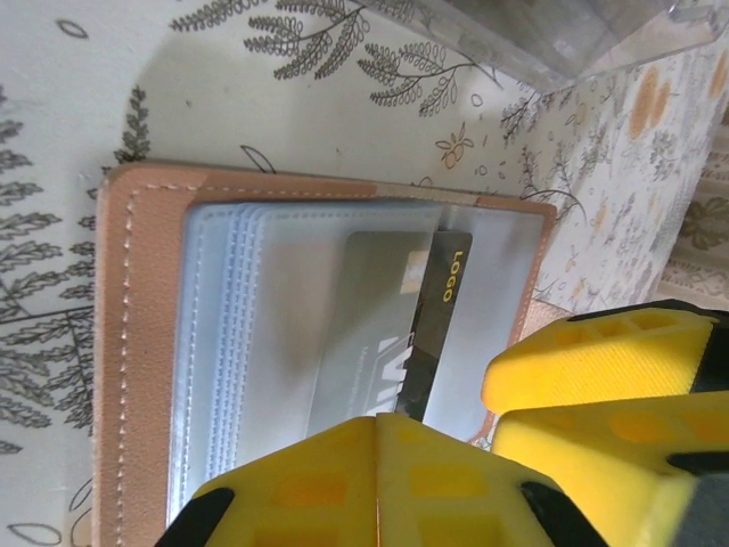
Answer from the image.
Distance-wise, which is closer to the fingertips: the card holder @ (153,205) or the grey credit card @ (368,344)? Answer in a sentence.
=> Between the grey credit card @ (368,344) and the card holder @ (153,205), the end-of-arm tool is nearest to the grey credit card.
